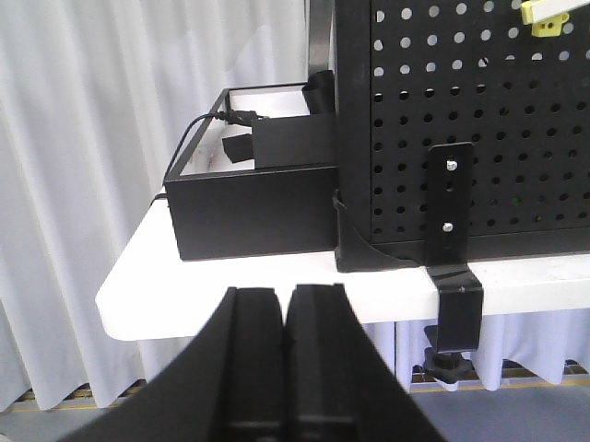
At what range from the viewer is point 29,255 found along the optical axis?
1197mm

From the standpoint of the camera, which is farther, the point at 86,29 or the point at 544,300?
the point at 86,29

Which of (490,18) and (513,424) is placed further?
(513,424)

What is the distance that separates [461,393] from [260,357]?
1.404 meters

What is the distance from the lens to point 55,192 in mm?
1107

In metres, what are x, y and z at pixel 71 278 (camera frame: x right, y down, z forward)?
(-0.555, 0.200, 1.186)

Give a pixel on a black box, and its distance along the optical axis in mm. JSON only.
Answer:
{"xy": [253, 207], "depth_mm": 358}

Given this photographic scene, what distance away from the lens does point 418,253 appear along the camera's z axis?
0.337 meters

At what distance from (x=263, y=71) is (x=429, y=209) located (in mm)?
768

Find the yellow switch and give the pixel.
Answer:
(550, 12)

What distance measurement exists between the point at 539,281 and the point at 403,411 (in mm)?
300

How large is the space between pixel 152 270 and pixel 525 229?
0.287 metres

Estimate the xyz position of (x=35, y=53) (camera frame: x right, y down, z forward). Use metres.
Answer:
(-0.546, -0.323, 0.998)

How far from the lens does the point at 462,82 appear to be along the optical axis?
0.288 meters

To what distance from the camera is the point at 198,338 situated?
8.6 centimetres

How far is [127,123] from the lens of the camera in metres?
1.079

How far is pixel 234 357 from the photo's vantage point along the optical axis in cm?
8.2

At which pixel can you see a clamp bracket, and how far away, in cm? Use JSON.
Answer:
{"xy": [452, 267], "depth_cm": 33.3}

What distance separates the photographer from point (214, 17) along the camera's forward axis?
0.960 metres

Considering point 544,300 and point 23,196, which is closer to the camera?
point 544,300
